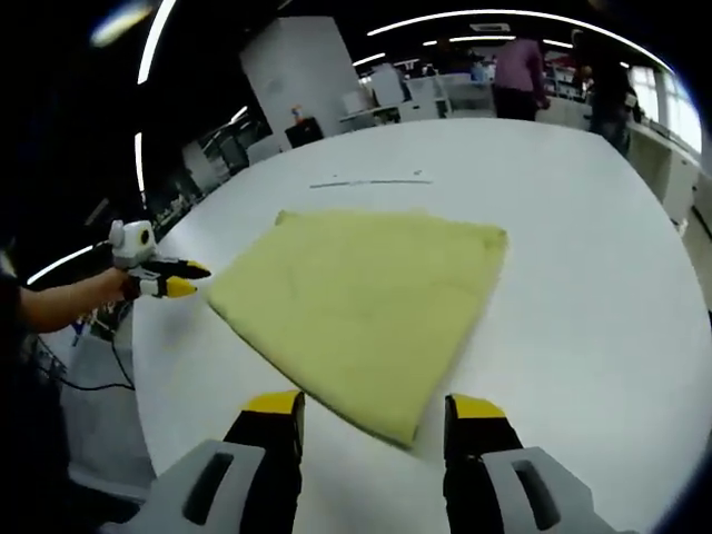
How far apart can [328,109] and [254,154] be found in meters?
1.370

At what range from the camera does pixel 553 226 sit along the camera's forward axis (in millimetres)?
198

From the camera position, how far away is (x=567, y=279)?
0.153 meters

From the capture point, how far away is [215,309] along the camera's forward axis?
0.928ft

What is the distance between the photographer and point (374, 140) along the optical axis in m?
0.673

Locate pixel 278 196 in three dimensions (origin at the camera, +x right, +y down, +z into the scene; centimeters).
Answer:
(-23.4, -23.2, 54.8)

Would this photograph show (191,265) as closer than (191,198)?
Yes

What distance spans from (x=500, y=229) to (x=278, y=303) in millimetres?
246

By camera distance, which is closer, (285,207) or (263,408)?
(263,408)

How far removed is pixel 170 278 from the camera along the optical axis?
0.834ft

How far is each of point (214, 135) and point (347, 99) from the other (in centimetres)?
358.5

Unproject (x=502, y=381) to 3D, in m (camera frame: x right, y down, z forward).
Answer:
(0.086, 0.062, 0.127)

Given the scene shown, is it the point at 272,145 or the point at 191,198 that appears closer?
the point at 272,145

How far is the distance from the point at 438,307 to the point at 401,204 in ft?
0.630

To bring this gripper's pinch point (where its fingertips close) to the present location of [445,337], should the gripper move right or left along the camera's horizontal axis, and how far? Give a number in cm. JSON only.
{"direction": "right", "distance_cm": 4.2}

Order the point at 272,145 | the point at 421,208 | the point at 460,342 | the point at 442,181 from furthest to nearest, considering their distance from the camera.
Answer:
the point at 272,145
the point at 442,181
the point at 421,208
the point at 460,342

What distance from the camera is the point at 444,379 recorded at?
0.464 feet

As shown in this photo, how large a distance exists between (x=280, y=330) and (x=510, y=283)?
213 millimetres

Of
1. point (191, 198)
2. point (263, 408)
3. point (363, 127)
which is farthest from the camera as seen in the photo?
point (191, 198)

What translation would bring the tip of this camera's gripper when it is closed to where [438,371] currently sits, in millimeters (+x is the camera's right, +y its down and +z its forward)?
(34, 0, 15)

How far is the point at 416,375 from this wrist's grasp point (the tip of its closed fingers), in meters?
0.028

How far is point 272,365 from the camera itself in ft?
0.631

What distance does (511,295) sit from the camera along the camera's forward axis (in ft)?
0.548

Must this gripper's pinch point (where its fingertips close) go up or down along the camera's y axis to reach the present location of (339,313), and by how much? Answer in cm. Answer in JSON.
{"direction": "up", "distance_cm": 3.2}

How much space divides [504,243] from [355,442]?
216mm

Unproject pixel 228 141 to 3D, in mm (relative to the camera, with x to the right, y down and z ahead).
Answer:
(-3009, -3090, 3691)

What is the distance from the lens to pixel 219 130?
3.453 meters
